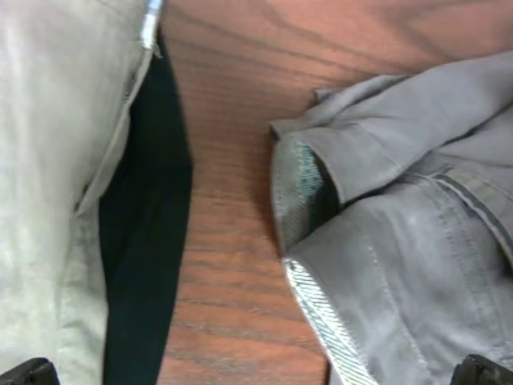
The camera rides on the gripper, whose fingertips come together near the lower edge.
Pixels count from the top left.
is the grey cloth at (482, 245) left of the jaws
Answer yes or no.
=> No
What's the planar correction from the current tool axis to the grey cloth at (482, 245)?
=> 11.3cm right, 2.5cm down
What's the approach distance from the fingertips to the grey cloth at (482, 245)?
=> 11.3cm
